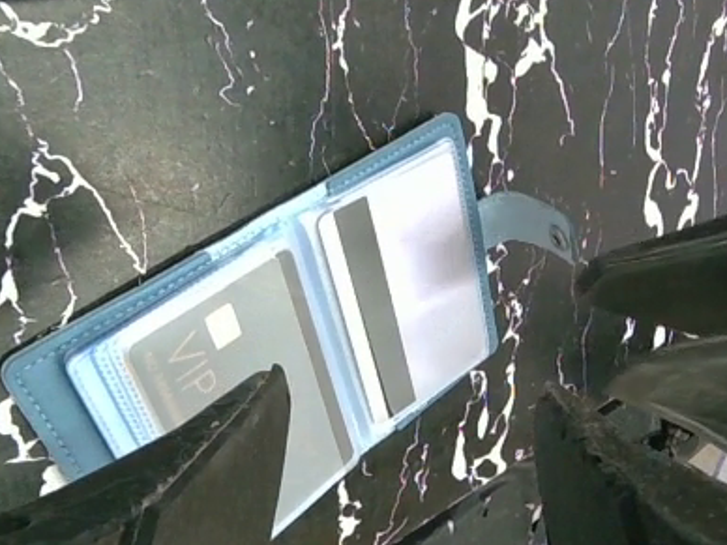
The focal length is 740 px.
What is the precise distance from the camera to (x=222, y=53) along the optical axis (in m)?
0.193

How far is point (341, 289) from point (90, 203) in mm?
80

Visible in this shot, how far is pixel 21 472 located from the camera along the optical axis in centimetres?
18.6

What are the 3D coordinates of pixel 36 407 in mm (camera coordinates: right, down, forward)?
(-79, 33, 182)

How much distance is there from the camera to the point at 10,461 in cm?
18.4

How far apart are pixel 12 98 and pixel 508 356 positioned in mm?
223

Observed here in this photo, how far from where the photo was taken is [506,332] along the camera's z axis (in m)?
0.314

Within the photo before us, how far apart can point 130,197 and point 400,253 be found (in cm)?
8.8

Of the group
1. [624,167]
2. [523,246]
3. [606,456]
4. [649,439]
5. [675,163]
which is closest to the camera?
[606,456]

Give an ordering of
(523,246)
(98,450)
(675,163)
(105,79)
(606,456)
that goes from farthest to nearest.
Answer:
(675,163), (523,246), (98,450), (105,79), (606,456)

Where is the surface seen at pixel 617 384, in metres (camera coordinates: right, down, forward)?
(0.065, 0.029, 0.184)

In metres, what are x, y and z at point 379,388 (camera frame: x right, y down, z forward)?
(0.006, 0.040, 0.255)

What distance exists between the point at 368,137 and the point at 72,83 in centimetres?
9.2

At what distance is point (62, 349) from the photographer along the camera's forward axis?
0.599ft

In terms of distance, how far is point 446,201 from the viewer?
0.246 meters

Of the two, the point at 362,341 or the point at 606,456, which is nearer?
the point at 606,456

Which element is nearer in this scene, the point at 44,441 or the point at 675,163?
the point at 44,441

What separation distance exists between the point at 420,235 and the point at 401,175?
0.87 inches

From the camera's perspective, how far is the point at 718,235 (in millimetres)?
195

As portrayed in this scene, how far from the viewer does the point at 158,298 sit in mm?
195

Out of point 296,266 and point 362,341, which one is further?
point 362,341

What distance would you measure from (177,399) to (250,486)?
94 millimetres

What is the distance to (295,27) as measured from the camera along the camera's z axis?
0.205 meters
